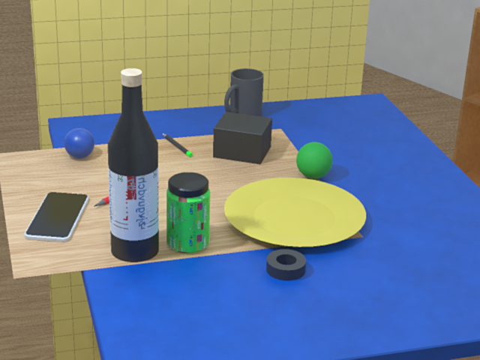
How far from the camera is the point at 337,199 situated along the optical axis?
1.717 meters

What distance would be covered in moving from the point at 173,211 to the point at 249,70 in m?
0.596

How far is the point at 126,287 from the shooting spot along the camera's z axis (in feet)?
4.832

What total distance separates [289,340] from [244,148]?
56.0 centimetres

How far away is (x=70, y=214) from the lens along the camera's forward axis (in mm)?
1646

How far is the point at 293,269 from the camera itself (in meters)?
1.497

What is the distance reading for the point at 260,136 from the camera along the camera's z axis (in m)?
1.828

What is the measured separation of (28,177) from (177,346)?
571 millimetres

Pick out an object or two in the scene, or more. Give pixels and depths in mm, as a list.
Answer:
- box (242,137): 1840 mm

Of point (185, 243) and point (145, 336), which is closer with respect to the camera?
point (145, 336)

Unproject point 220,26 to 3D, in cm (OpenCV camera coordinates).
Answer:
(-4.2, -34.0, 218.4)

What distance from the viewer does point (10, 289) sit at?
3076mm

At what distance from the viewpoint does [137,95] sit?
1.436 metres

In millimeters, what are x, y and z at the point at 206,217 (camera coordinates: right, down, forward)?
(-52, 58, 1547)

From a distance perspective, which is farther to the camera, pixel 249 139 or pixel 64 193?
pixel 249 139

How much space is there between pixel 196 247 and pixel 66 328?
98.7 centimetres

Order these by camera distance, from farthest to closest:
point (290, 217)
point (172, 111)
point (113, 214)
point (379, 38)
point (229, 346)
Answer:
1. point (379, 38)
2. point (172, 111)
3. point (290, 217)
4. point (113, 214)
5. point (229, 346)

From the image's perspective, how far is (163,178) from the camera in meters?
1.791
